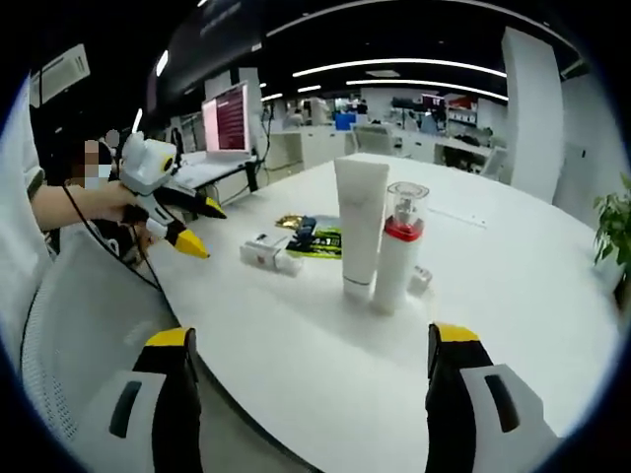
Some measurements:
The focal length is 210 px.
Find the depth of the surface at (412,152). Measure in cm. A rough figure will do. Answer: 205 cm
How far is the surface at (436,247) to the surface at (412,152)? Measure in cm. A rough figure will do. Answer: 216 cm
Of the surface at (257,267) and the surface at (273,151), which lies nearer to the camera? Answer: the surface at (257,267)
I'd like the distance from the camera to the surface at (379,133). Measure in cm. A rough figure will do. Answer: 181 cm
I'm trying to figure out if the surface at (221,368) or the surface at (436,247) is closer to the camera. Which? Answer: the surface at (221,368)
